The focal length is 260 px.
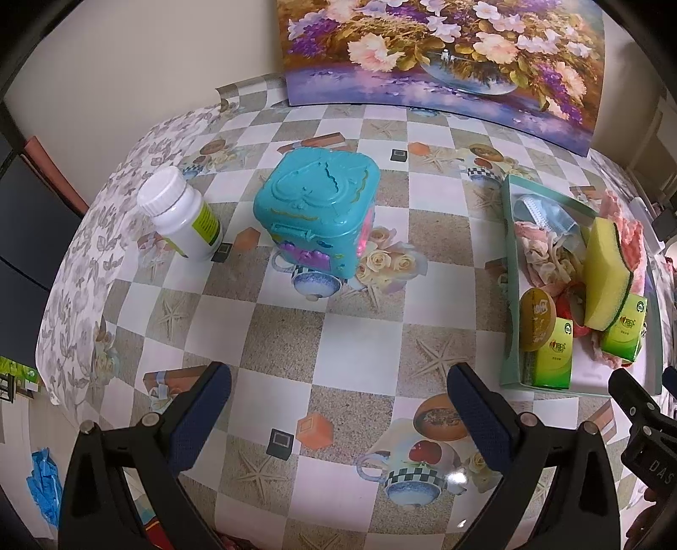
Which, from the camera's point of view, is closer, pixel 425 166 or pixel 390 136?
pixel 425 166

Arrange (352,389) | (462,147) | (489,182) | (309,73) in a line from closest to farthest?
(352,389)
(489,182)
(462,147)
(309,73)

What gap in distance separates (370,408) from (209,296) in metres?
0.187

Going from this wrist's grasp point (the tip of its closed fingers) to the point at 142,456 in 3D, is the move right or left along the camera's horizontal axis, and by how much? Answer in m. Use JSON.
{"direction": "left", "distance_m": 0.053}

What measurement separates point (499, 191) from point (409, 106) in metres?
0.222

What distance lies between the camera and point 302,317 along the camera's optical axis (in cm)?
22.4

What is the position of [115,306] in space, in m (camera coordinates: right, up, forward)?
(-0.300, -0.021, 0.256)

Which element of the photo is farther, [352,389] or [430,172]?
[430,172]

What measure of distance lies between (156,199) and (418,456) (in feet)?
0.990

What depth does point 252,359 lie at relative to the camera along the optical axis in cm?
21.3

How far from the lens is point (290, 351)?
0.699 feet

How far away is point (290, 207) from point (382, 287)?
0.110 metres

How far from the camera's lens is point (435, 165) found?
281 mm

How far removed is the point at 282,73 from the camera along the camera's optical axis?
357 mm

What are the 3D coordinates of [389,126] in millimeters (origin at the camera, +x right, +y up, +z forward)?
(76, 243, 323)

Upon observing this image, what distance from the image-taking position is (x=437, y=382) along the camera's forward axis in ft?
0.620

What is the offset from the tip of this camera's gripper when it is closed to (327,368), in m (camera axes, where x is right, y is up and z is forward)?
(-0.008, -0.028, 0.074)

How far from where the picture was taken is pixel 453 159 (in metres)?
0.284

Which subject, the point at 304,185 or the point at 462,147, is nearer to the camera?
the point at 304,185

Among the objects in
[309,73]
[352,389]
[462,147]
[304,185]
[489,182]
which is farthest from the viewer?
[309,73]

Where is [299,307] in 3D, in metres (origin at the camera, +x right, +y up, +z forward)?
(-0.033, -0.015, 0.229)

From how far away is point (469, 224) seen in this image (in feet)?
0.798

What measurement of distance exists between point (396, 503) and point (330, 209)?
8.98 inches

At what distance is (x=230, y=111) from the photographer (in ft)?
1.369

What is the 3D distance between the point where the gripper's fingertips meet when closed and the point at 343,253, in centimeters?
8.2

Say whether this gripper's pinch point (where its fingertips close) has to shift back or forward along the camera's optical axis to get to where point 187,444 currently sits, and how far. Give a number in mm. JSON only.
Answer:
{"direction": "back", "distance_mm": 67}

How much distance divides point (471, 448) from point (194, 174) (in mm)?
487
